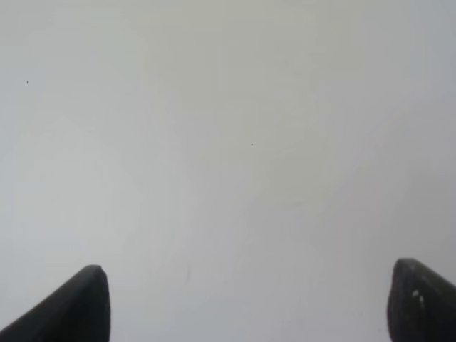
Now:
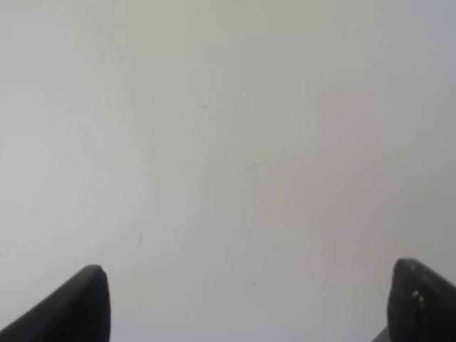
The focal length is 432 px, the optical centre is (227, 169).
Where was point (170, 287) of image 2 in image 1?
[220, 322]
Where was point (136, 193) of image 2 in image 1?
[188, 227]
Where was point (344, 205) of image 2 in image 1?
[397, 242]
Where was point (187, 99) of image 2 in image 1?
[236, 136]
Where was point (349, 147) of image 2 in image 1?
[400, 182]
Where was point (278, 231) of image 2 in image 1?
[328, 268]
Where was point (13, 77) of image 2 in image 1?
[77, 118]
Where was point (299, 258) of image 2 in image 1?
[351, 296]
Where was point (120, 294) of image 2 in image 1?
[171, 327]
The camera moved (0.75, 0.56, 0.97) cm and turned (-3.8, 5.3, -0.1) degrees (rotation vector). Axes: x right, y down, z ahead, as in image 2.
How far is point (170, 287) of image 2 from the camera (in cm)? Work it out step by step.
In image 1: (220, 322)
Lens distortion: small
With the camera's turn undone = (220, 322) rotated by (3.8, -5.3, 0.1) degrees = (180, 291)
Parallax in x = 180 − 170 = 10 px
Pixels from centre = 180 − 227 = -47 px
Depth = (focal length × move right − pixels from centre × move ahead) / parallax = (432 × 0.75 − (-47) × 0.97) / 10 = (324 − (-45.59)) / 10 = 369.59 / 10 = 37.0 cm
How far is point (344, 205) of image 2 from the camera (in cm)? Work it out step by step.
In image 1: (397, 242)
Lens distortion: small
With the camera's turn undone = (397, 242) rotated by (3.8, -5.3, 0.1) degrees = (351, 211)
Parallax in x = 351 − 344 = 7 px, too small to triangulate
Depth ≈ 36.2 cm
